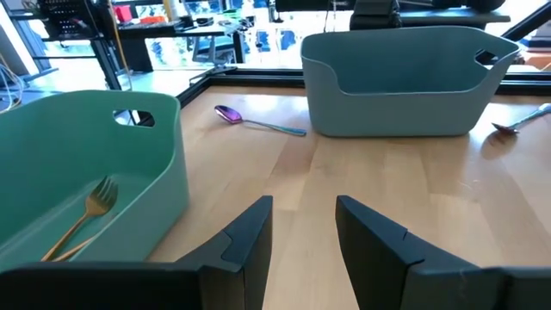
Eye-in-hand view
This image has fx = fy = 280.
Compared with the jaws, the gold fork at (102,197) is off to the left.
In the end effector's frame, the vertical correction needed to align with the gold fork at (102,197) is 10 cm down.
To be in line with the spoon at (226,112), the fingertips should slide 10 cm left.
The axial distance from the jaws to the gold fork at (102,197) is 19 cm.
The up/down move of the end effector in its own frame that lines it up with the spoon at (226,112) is 4 cm down.
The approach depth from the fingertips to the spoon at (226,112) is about 40 cm.
